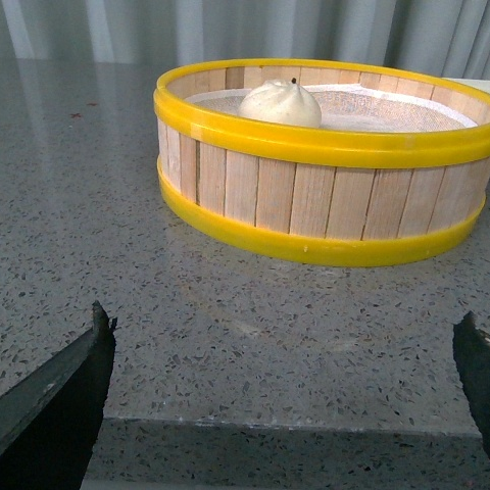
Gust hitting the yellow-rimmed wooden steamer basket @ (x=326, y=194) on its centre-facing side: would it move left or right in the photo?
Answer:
Right
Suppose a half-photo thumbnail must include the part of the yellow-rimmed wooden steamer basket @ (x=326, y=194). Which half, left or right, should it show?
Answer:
Right
